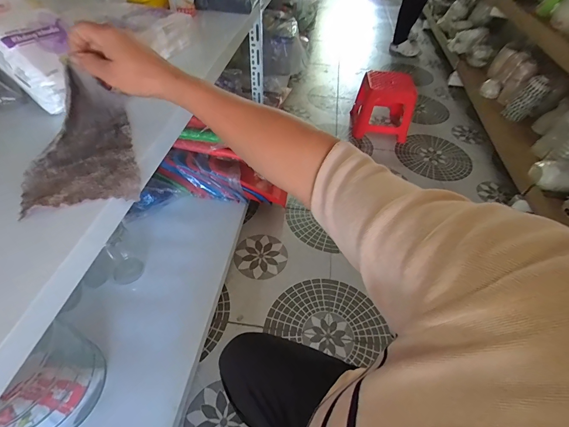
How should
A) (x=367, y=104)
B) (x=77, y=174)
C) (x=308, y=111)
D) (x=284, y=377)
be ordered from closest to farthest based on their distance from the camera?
(x=77, y=174)
(x=284, y=377)
(x=367, y=104)
(x=308, y=111)

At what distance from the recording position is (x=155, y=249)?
1001 millimetres

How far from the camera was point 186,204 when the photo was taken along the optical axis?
111.2cm

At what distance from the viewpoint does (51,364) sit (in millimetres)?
611

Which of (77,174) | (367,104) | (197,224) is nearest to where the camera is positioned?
(77,174)

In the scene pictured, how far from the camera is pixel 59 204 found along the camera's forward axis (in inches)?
12.96

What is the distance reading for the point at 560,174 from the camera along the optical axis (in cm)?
114.9

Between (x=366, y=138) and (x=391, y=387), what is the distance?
4.849ft

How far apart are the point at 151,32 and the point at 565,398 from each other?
68.9cm

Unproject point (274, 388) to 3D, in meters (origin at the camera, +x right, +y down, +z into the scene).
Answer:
(-0.018, 0.312, 0.539)

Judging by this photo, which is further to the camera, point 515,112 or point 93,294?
point 515,112

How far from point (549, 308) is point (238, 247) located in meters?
0.973

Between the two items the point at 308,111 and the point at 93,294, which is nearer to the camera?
the point at 93,294

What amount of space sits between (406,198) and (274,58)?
1778mm

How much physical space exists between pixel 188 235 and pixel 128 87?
2.495 ft

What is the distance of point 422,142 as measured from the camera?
5.269ft

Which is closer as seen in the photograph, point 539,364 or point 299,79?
point 539,364

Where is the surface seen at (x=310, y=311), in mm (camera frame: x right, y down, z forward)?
(82, 308, 953)

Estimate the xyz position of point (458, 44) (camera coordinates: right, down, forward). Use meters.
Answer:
(1.131, -1.097, 1.958)

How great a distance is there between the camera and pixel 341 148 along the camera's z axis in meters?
0.307

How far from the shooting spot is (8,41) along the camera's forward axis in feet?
1.305

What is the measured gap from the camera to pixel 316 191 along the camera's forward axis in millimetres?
317

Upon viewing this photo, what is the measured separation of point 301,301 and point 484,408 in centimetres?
83.5
